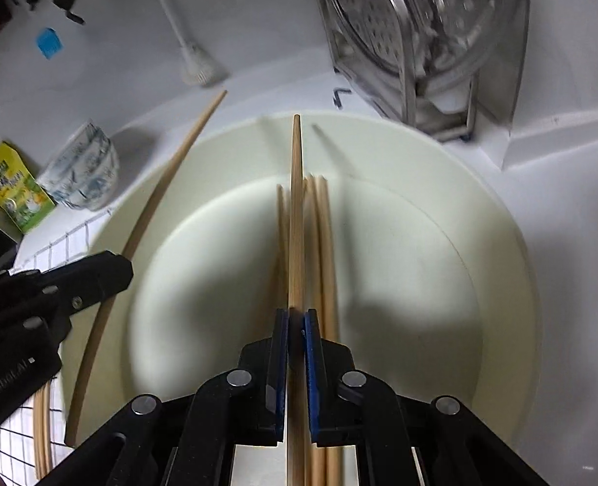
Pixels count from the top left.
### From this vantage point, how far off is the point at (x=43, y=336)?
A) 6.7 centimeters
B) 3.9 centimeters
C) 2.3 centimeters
A

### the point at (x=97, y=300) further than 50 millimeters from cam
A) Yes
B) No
A

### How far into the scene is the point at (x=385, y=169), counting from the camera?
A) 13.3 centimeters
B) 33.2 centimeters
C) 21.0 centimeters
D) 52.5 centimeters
C

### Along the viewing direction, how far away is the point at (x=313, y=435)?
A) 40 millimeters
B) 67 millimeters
B

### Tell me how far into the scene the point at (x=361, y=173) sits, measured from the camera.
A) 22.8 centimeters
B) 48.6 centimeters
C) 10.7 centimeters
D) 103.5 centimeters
A

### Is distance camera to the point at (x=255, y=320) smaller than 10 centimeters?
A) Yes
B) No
B

